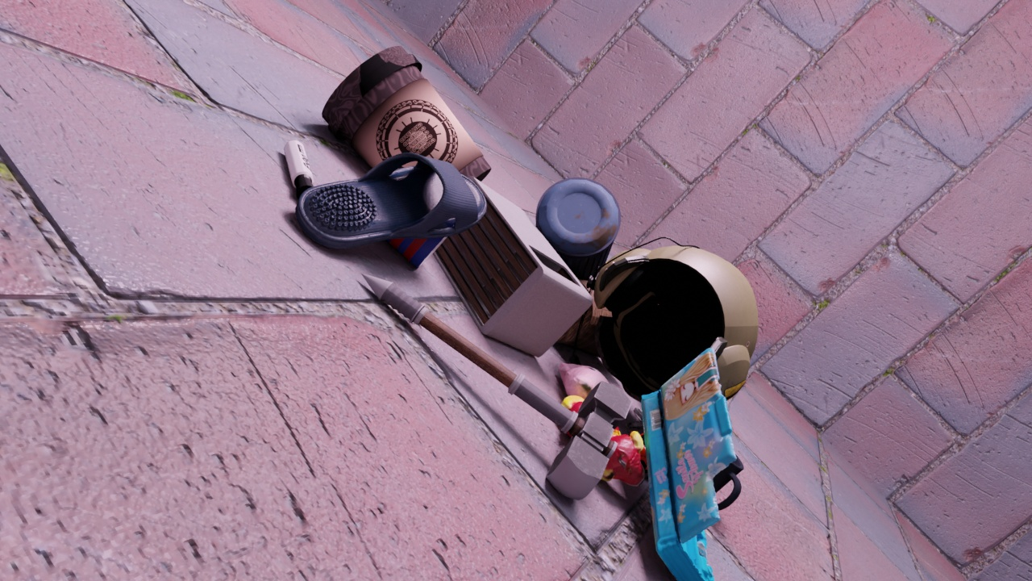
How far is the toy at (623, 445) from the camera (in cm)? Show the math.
Opposite edges: (582, 397), (629, 485)
Real size ≈ 11.8 cm
Size in pixels = √((629 - 582)² + (485 - 397)²) = 100 px
Focal length ≈ 740 px
Distance = focal length · real size / size in pixels = 740 · 11.8 / 100 = 87.3 cm
